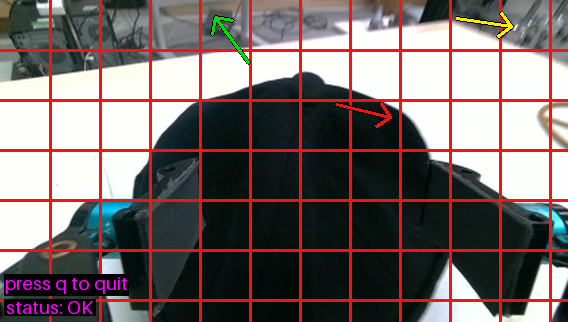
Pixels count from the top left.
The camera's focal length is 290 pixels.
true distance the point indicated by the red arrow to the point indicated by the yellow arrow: 358.4 centimetres
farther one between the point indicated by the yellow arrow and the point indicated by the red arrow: the point indicated by the yellow arrow
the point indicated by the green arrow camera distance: 220.8 centimetres
